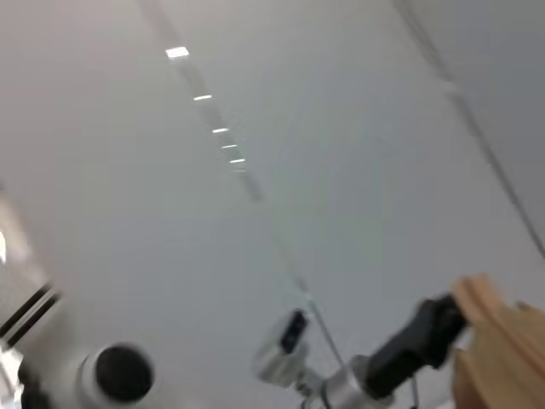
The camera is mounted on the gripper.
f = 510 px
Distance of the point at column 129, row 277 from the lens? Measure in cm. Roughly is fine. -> Around 86 centimetres.
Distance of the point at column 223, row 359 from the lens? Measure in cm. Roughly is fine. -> Around 86 centimetres.
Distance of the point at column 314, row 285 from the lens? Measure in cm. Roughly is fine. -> Around 88 centimetres.
